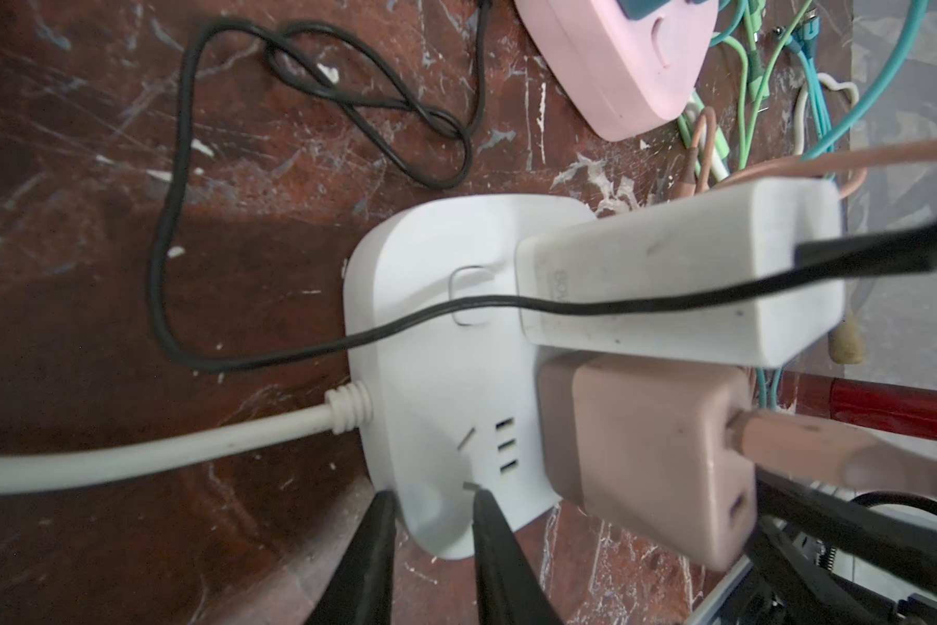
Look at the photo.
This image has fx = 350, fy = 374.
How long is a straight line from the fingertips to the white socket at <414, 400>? 0.030 m
